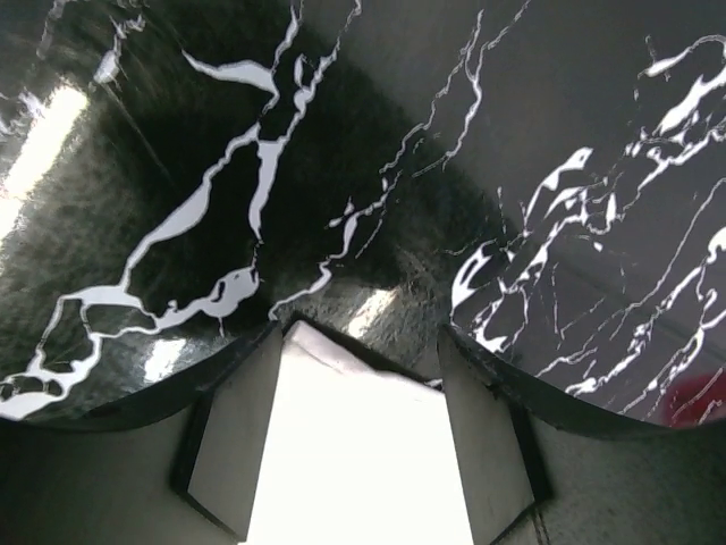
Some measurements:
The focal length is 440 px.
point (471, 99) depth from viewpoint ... 5 in.
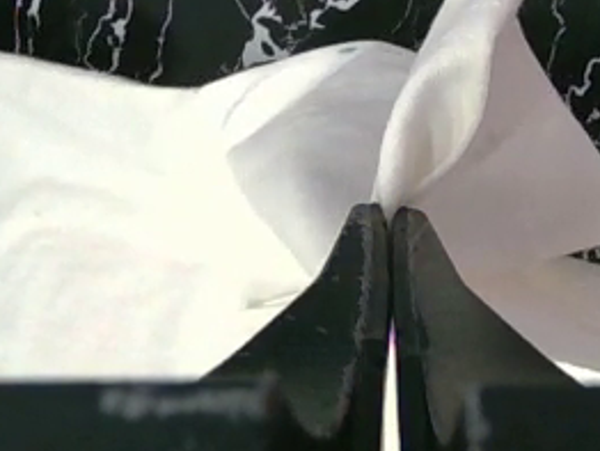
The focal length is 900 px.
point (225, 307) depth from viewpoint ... 17 in.
